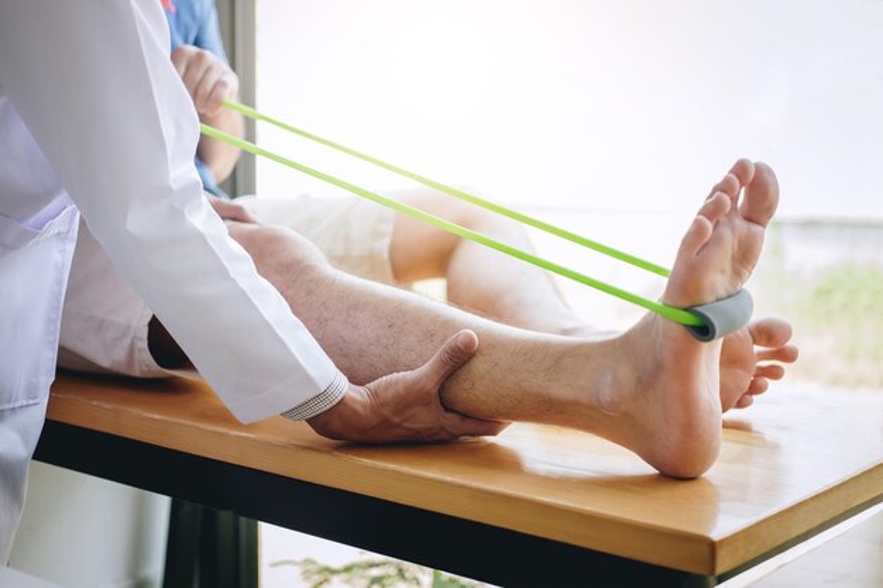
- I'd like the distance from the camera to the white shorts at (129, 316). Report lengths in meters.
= 1.54
